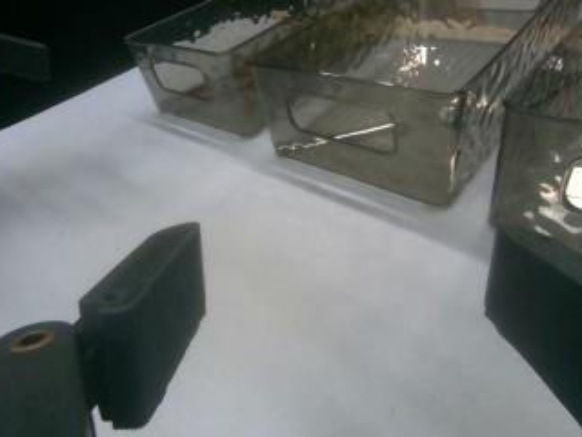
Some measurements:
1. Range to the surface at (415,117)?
20.7 cm from the camera.
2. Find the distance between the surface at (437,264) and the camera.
I'd estimate 21.1 cm.
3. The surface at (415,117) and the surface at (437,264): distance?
It's about 8.0 cm.
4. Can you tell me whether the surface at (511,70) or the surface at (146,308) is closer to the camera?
It's the surface at (146,308).
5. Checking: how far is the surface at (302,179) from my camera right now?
I'd estimate 29.3 cm.
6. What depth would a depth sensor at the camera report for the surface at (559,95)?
Roughly 23.6 cm from the viewpoint.
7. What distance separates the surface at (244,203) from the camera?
Its depth is about 28.6 cm.
